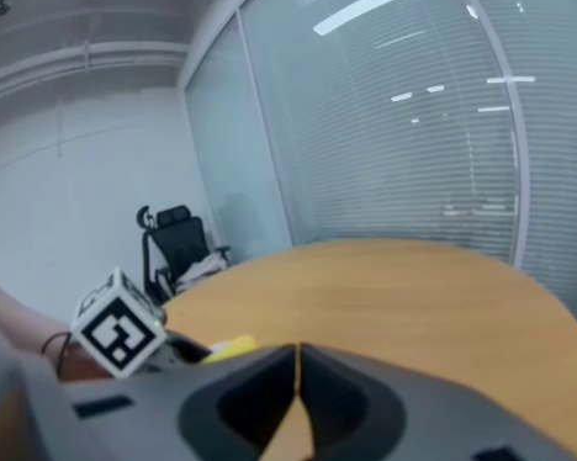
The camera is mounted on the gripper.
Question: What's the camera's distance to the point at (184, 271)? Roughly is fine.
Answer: 63 inches

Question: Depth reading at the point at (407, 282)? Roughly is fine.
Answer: 15 inches

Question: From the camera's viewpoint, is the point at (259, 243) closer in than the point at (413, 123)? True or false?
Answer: false

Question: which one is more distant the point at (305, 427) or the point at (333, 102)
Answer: the point at (333, 102)

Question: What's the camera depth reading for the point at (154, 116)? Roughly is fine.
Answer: 64 inches

